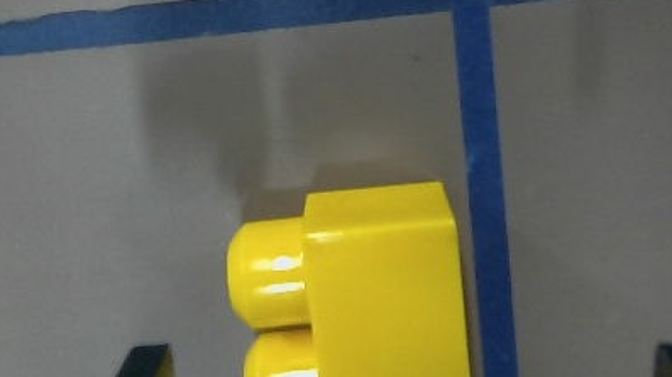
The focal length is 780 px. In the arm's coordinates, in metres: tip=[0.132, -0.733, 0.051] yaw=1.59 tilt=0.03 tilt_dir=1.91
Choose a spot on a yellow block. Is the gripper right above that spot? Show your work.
Yellow block: at (363, 271)
Where the gripper would land: (407, 300)
Offset right in the picture ≈ -0.011 m
Offset up in the picture ≈ 0.007 m
Picture right, in the arm's axes = (cos(yaw), sin(yaw)) = (cos(1.59), sin(1.59)) = (-0.019, 1.000)
Picture up, in the arm's axes = (-sin(yaw), cos(yaw)) = (-1.000, -0.019)
Move = offset right · picture right + offset up · picture up = -0.011 · (-0.019, 1.000) + 0.007 · (-1.000, -0.019) = (-0.007, -0.011) m
Goal = tip + move = (0.132, -0.733) + (-0.007, -0.011) = (0.125, -0.744) m
Distance to move = √((-0.007)² + (-0.011)²) = 0.013 m
Lined up (within 0.02 m)? 0.013 < 0.02, so yes
